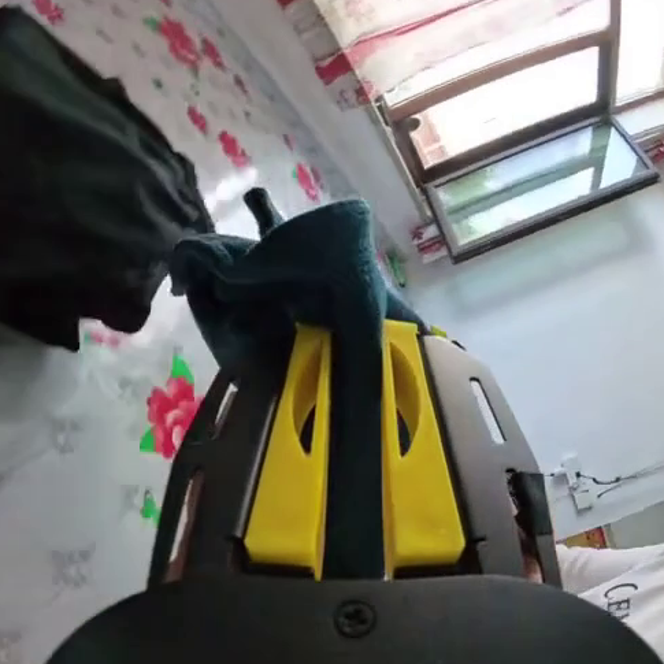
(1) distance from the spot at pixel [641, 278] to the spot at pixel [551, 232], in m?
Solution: Close to 0.8 meters.
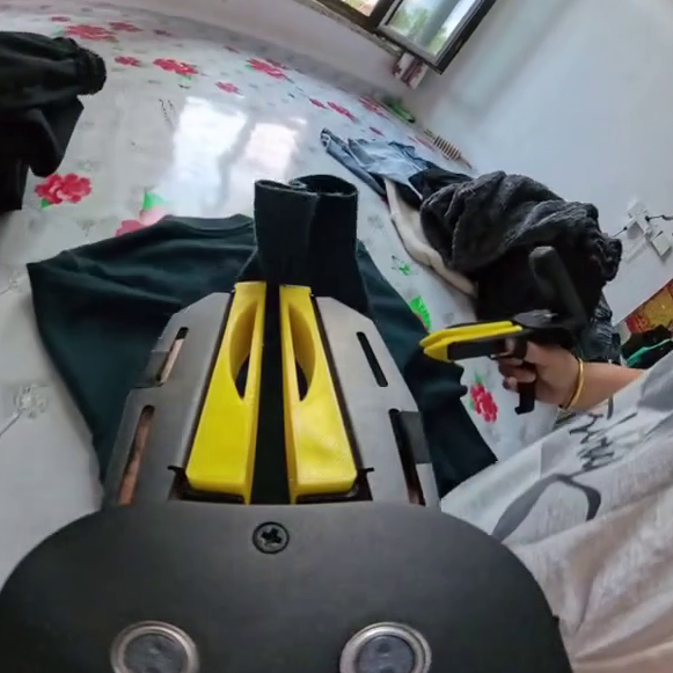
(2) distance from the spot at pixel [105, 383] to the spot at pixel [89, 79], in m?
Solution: Close to 0.4 meters.
